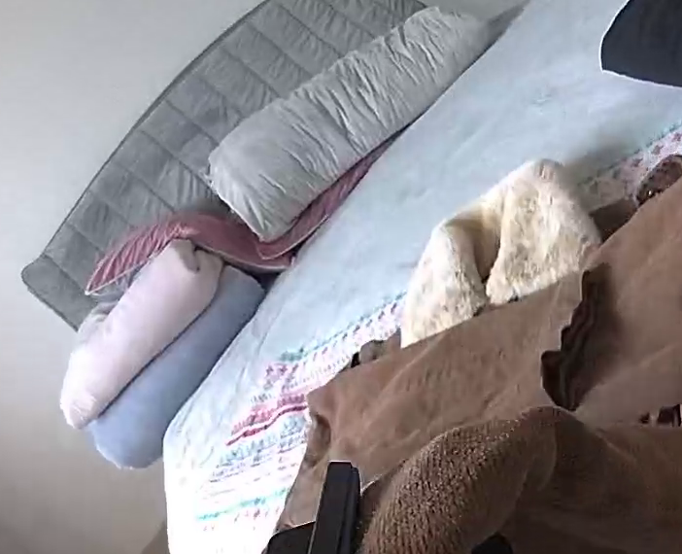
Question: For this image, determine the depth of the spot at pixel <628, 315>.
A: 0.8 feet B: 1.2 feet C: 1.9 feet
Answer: B

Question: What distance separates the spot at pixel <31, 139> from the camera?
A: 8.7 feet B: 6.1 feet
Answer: B

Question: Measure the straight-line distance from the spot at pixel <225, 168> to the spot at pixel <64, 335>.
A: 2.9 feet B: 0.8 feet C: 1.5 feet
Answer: A

